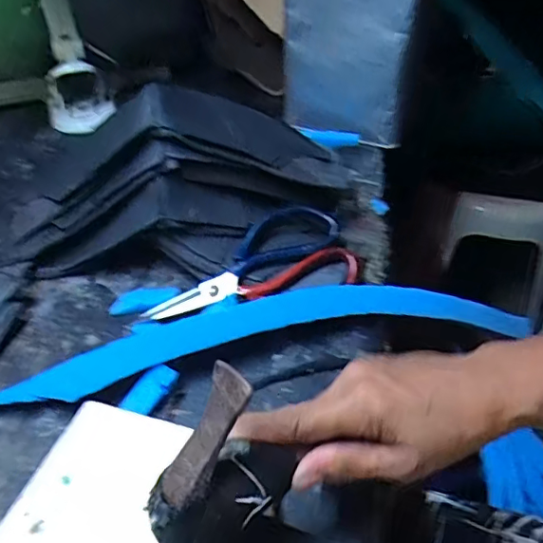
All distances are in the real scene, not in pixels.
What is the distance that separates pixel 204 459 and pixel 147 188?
0.28m

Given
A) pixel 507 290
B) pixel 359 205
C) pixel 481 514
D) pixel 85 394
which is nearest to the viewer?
pixel 85 394

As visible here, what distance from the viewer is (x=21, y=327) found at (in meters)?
0.45

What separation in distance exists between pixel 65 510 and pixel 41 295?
220mm

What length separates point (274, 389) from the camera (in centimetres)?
40.6

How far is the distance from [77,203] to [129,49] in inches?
16.05

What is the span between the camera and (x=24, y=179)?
61.9cm

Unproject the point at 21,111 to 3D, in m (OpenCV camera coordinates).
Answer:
(-0.338, -0.216, 0.739)

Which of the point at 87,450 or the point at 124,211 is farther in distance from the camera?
the point at 124,211

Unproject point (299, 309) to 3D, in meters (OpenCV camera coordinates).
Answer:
(0.022, 0.030, 0.426)

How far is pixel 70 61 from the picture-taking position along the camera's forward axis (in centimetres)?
70.0

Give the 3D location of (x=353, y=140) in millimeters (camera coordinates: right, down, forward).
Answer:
(99, -159, 659)

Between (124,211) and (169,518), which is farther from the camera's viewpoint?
(124,211)

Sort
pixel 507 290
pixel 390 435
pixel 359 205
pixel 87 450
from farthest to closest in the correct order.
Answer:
pixel 507 290, pixel 359 205, pixel 87 450, pixel 390 435

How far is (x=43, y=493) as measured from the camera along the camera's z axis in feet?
1.06

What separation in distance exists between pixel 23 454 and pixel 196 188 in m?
0.24

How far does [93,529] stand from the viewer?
0.31 meters

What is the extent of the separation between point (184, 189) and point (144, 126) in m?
0.06

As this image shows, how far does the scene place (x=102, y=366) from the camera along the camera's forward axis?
0.39 m

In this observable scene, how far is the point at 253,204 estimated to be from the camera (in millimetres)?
489

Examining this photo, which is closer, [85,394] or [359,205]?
[85,394]

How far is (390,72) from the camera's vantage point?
1.976 ft

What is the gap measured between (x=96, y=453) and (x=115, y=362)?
0.07 m
